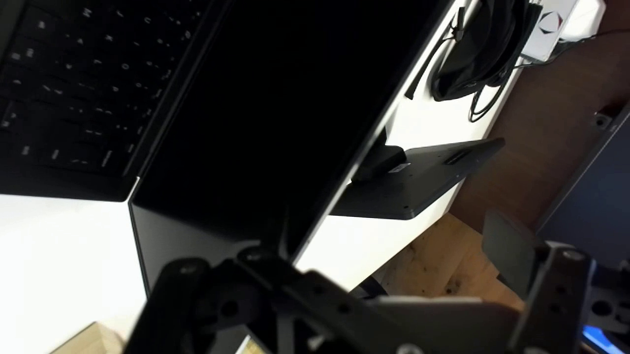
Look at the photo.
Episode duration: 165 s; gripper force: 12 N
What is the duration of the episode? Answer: 165 s
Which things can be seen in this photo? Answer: There is a keyboard, a dark screen, a flat black stand base, black cables, a white desktop, a wooden surface and dark gripper parts.
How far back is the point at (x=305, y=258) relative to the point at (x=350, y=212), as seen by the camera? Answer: 257 mm
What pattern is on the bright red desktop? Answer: The desktop is white, not red.
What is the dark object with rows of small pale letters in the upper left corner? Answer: It is a black keyboard.
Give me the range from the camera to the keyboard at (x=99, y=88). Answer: 243 mm
